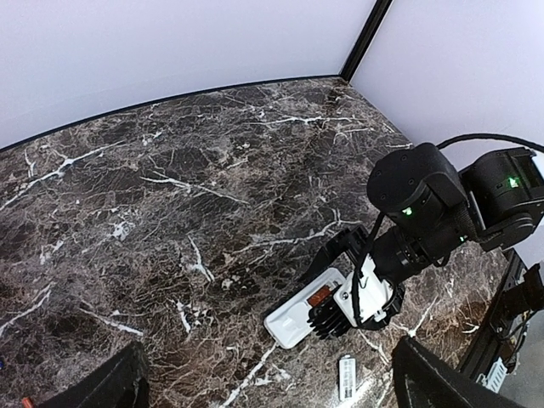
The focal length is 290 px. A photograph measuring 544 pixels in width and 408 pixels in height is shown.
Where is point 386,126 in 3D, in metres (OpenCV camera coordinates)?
(0.319, -0.208, 0.704)

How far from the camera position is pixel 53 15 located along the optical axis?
0.951 ft

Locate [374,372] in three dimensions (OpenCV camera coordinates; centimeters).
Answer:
(14.9, 22.7, 33.3)

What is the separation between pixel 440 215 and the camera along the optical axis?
220 mm

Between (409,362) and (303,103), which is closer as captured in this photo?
(409,362)

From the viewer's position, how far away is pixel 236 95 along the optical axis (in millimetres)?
595

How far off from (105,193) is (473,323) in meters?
0.67

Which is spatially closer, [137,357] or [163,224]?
[137,357]

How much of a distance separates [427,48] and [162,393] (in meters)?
0.91

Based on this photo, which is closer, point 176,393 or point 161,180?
point 176,393

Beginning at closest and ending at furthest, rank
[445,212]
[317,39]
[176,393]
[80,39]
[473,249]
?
[445,212] < [176,393] < [80,39] < [473,249] < [317,39]

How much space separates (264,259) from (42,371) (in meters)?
0.33

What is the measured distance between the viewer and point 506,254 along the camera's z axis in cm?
58.8

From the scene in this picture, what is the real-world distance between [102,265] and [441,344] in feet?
1.70

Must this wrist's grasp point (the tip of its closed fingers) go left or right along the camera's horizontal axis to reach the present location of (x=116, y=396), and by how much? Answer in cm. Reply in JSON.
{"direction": "left", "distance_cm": 4.8}

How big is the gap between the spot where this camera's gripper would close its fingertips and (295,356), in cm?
27.0

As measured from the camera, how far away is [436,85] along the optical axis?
0.65 m

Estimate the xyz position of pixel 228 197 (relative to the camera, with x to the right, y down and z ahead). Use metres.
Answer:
(-0.055, -0.012, 0.437)

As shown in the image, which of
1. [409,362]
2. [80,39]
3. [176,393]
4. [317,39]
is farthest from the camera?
[317,39]

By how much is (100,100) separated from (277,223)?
399 mm

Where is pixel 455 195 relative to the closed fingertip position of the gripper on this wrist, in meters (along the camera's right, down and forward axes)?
(0.152, -0.062, 0.110)

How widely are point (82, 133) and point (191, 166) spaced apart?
0.21 m

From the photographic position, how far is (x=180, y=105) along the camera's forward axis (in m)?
0.53

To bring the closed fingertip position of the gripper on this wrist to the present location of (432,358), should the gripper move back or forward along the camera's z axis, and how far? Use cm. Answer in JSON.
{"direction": "back", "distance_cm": 2.2}

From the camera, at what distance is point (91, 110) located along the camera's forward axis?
467 mm

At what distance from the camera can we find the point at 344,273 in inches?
16.28

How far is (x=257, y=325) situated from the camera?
338 mm
